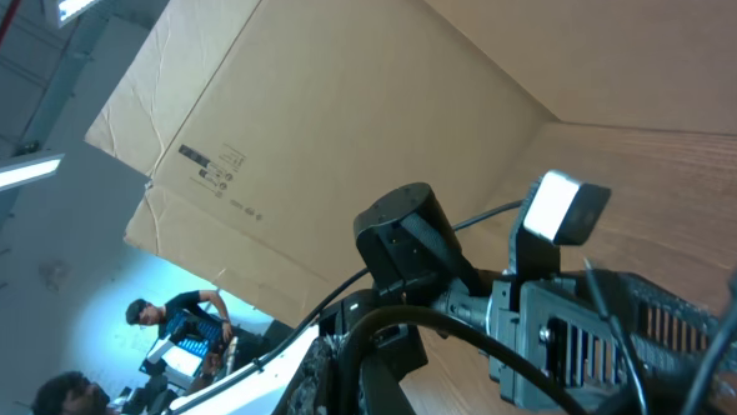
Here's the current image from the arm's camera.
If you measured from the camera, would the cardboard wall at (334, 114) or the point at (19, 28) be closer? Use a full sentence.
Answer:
Weighing the cardboard wall at (334, 114) against the point at (19, 28) for camera distance, the nearer is the cardboard wall at (334, 114).
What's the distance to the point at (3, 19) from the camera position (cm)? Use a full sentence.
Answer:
The point at (3, 19) appears at a camera distance of 265.4 centimeters.
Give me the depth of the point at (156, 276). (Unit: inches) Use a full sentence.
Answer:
Relative to the camera, the point at (156, 276) sits at a depth of 140.7 inches.
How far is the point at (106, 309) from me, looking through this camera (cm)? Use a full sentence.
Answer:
The camera is separated from the point at (106, 309) by 357.1 centimeters.
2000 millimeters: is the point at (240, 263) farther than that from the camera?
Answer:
No.
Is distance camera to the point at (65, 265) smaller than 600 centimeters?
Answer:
Yes.
